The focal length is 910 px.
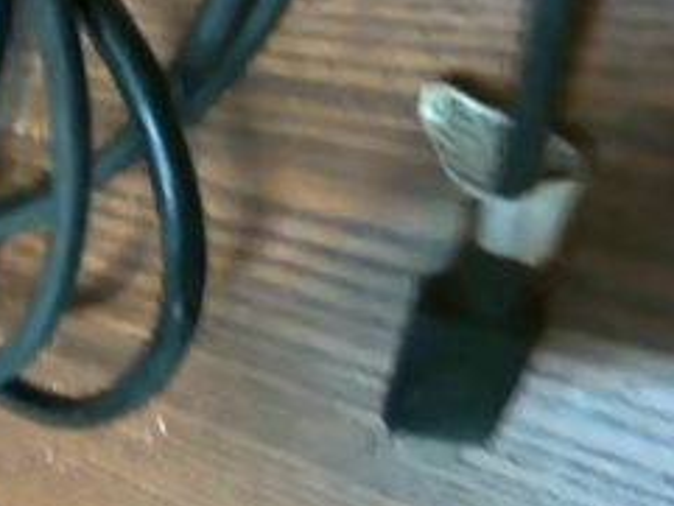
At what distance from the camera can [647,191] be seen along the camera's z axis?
0.09 metres

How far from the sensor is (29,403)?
13.3cm

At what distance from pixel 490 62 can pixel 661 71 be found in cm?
1.4

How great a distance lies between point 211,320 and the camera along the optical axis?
123mm

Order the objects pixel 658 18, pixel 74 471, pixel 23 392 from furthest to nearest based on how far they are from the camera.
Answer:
pixel 74 471
pixel 23 392
pixel 658 18

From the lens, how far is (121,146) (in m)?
0.11

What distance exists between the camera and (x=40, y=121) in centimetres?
11.8

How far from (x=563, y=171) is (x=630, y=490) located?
0.125 feet

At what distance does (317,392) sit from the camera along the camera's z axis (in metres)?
0.12

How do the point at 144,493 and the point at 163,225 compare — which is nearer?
the point at 163,225

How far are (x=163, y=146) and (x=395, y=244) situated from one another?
1.10 inches

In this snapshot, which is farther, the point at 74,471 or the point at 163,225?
the point at 74,471

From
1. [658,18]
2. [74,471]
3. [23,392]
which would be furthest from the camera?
[74,471]

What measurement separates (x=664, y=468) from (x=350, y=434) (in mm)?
37

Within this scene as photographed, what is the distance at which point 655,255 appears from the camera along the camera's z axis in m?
0.09

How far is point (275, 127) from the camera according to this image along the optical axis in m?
0.10

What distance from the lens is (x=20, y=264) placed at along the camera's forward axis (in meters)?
0.14

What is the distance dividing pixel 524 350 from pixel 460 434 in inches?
0.52

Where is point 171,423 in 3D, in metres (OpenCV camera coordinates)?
(-0.025, 0.026, 0.137)

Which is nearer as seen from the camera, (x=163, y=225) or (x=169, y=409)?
(x=163, y=225)

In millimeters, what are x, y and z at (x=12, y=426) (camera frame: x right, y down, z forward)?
(-60, 32, 160)

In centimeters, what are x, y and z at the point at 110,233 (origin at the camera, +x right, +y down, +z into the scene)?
(-3.2, -0.3, 12.3)

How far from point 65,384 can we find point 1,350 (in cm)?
2.7
